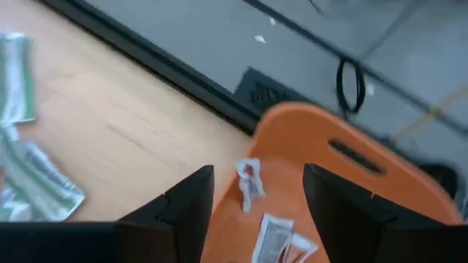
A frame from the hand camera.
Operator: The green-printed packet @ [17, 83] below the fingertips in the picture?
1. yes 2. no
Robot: 2. no
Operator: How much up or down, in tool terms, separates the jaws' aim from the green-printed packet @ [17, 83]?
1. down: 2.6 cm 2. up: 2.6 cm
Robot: 2. up: 2.6 cm
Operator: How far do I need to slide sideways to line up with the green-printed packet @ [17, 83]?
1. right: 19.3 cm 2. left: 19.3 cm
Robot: 2. left: 19.3 cm
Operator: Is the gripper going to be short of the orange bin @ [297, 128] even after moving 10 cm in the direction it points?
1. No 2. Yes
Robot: 1. No
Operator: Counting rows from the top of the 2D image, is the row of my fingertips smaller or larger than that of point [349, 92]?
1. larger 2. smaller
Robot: 1. larger
